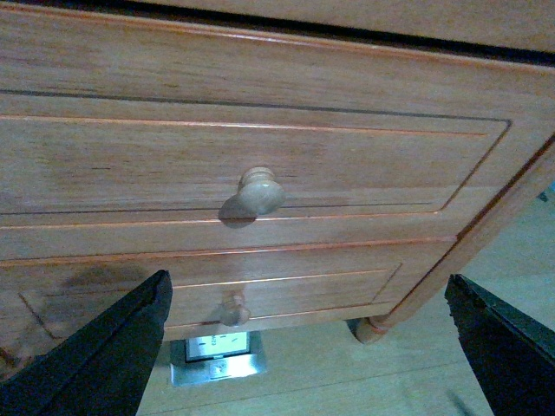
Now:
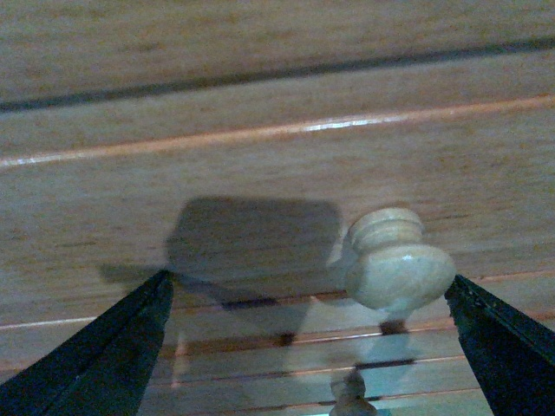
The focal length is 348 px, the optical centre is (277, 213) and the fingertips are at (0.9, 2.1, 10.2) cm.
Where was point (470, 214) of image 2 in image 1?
[297, 175]
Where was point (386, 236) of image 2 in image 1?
[257, 178]
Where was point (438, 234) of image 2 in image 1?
[283, 184]
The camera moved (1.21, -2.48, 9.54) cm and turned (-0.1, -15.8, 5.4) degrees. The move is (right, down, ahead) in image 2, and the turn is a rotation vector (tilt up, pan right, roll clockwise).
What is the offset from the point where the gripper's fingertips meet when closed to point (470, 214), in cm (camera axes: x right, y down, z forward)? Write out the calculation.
In image 1: (297, 175)
Lens distortion: small
Without the rotation = (297, 175) rotated by (0.1, 15.8, -5.4) degrees = (393, 166)
Disparity in x = 393 − 470 = -77 px
Pixels from centre = 393 − 277 = 116 px
Depth = (focal length × move right − pixels from centre × move ahead) ÷ disparity = (348 × 1.21 − 116 × 9.54) ÷ (-77) = (421.08 − 1106.64) ÷ (-77) = -685.56 ÷ (-77) = 8.9 cm
Right of the camera = (x − centre x) × depth ÷ focal length = (470 − 277) × 8.9 ÷ 348 = 4.9 cm
Down from the camera = (y − centre y) × depth ÷ focal length = (214 − 213) × 8.9 ÷ 348 = 0.0 cm
From the fingertips = (right, down, depth) − fingertips = (4.9, 0.0, 8.9) − (0.9, 2.1, 10.2) = (4.0, -2.1, -1.3) cm
Would the fingertips close on that exact spot? no
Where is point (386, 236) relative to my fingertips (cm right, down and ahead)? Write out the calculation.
In image 1: (257, 178)
Lens distortion: small
Without the rotation = (257, 178) rotated by (0.1, 15.8, -5.4) degrees = (351, 174)
Disparity in y = 174 − 236 = -62 px
Pixels from centre = 174 − 213 = -39 px
Depth = (focal length × move down − pixels from centre × move ahead) ÷ disparity = (348 × (-2.48) − (-39) × 9.54) ÷ (-62) = (-863.04 − (-372.06)) ÷ (-62) = -490.98 ÷ (-62) = 7.9 cm
Right of the camera = (x − centre x) × depth ÷ focal length = (386 − 277) × 7.9 ÷ 348 = 2.5 cm
Down from the camera = (y − centre y) × depth ÷ focal length = (236 − 213) × 7.9 ÷ 348 = 0.5 cm
From the fingertips = (right, down, depth) − fingertips = (2.5, 0.5, 7.9) − (0.9, 2.1, 10.2) = (1.6, -1.6, -2.3) cm
Would the fingertips close on that exact spot? no
